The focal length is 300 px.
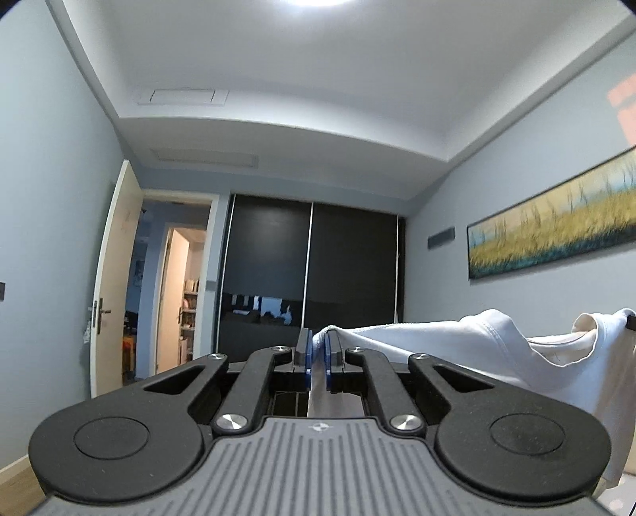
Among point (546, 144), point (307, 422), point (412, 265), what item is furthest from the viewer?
point (412, 265)

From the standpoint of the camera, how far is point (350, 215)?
294.0cm

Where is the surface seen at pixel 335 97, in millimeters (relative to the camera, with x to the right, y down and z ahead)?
(118, -1200, 1900)

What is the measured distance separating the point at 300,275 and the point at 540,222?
79.31 inches

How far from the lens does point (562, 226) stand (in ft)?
3.742

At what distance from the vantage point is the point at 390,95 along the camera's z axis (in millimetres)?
1835

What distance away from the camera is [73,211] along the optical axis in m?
1.372

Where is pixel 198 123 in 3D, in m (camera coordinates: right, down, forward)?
(-0.871, -1.005, 1.832)

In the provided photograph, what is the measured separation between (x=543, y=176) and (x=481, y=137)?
649 millimetres

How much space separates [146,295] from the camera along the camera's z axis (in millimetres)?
3274

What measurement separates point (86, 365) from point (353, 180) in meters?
2.772

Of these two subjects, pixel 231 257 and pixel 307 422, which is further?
pixel 231 257

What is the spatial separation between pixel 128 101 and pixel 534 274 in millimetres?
2948

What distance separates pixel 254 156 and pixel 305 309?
1.418 meters

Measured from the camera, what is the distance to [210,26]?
1240 millimetres

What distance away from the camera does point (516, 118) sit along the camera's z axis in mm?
1447

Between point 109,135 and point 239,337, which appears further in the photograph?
point 239,337

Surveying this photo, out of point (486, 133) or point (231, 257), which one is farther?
point (231, 257)

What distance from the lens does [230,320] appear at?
8.162ft

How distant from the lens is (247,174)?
266.6 cm

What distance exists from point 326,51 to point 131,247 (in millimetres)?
2181

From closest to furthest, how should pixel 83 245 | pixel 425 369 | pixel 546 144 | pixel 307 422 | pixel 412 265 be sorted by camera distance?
pixel 307 422 → pixel 425 369 → pixel 546 144 → pixel 83 245 → pixel 412 265

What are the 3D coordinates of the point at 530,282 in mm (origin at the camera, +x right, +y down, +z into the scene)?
(1201, 110, 1359)
